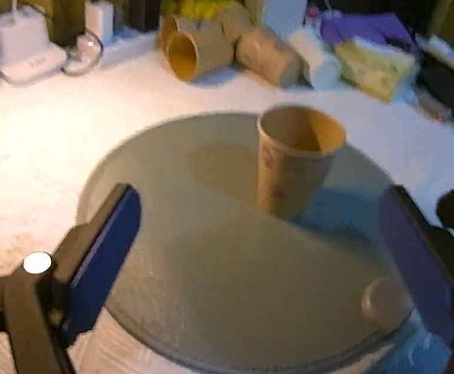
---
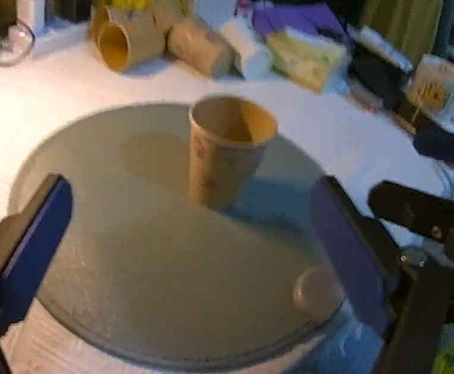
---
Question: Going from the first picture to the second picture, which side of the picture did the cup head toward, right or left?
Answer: left

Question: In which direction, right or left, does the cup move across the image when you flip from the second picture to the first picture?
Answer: right

